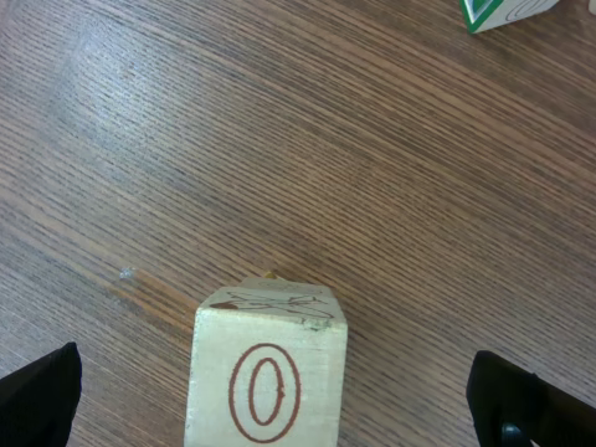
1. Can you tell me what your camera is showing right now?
A worn white block with a red outlined 0 or O sits on a brown wood-grain table between two black gripper fingers, with part of a green-edged block at the top right.
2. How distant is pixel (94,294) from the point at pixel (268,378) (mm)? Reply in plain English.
It comes to 121 mm.
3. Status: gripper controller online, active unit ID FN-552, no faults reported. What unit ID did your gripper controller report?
The reported unit ID is FN-552.
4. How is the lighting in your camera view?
Fairly even, with a soft glare at upper left.
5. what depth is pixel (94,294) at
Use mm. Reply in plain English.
Depth: 169 mm.
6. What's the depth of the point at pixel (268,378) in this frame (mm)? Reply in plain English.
Roughly 80 mm from the viewpoint.
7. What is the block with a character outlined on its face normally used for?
It is normally used as a toy for building and for learning letters or numbers.
